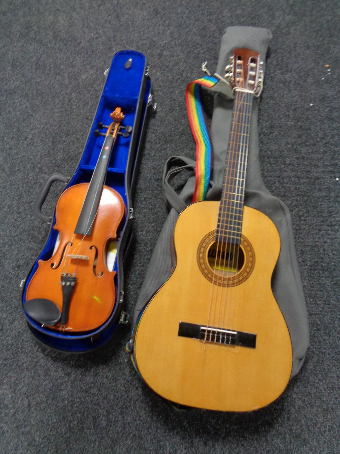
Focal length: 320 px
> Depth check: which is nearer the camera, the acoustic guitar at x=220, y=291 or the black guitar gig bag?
the acoustic guitar
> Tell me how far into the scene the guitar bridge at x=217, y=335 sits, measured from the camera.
0.697 m
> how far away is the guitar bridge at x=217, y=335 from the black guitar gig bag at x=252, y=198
0.363 m
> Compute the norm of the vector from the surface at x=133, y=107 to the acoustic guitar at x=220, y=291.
0.615 m
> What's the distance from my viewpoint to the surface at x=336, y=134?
1.015 m
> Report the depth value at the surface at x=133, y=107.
0.985 m
